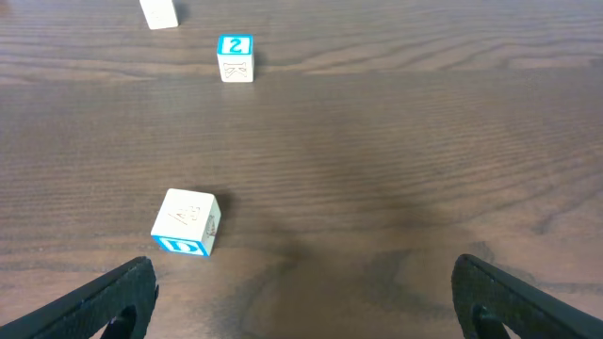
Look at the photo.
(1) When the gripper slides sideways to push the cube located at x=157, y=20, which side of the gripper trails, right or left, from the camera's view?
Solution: Right.
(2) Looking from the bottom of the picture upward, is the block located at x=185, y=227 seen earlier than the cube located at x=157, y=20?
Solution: Yes.
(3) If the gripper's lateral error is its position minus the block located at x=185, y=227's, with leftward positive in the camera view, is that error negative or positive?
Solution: Negative.
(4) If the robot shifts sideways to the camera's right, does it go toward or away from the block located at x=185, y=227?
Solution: Away from.
